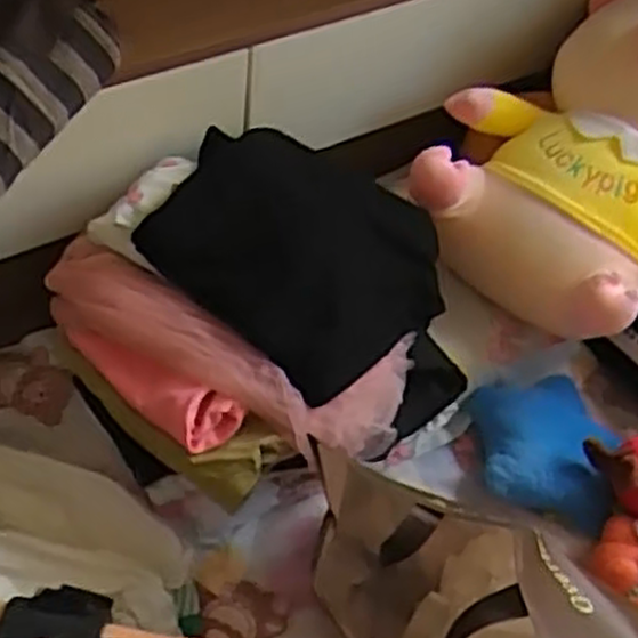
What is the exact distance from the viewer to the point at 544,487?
97.7 cm

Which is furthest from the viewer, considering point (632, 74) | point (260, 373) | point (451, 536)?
point (632, 74)

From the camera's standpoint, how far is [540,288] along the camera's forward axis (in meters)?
1.024

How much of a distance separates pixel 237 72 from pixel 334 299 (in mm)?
277

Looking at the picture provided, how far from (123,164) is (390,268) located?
301 millimetres

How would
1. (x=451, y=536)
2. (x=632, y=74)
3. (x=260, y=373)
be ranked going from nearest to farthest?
(x=260, y=373) < (x=451, y=536) < (x=632, y=74)

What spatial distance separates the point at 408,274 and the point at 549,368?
11.80 inches

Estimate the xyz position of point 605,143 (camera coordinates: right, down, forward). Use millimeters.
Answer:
(319, -196, 1031)

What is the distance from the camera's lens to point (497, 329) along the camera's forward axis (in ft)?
3.505

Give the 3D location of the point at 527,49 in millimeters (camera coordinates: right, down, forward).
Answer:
(277, -358, 1224)

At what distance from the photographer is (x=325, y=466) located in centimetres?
74.5

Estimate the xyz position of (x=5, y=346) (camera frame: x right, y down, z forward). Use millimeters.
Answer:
(-349, 30, 1001)

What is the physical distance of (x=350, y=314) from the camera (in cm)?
84.6

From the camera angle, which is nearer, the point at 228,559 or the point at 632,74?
the point at 228,559

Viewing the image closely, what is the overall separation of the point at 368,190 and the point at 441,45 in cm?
34.1

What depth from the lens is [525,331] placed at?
1.074 meters

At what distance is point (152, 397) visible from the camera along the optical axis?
800 mm

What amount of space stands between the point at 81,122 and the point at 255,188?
178 millimetres

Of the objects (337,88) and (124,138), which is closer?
(124,138)

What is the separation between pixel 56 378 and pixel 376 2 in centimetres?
54.3

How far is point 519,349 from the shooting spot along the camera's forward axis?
107.7cm

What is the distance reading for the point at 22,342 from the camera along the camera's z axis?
3.329 ft

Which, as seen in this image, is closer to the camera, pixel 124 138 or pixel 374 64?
pixel 124 138
